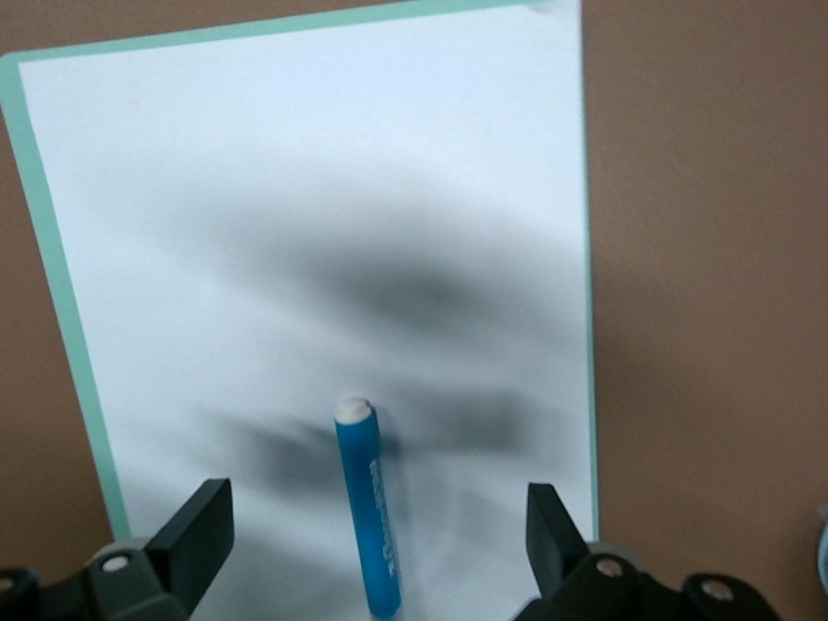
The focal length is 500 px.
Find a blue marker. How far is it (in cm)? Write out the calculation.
Pixel: (369, 519)
Edges: (352, 512), (387, 507)
Size in the image = √((387 - 352)² + (512 - 507)²) = 35 px
Real size ≈ 1.5 cm
Depth = focal length · real size / size in the image = 500 · 1.5 / 35 = 21.4 cm
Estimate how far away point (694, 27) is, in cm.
18.1
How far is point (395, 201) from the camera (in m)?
0.20
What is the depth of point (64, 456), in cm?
22.5
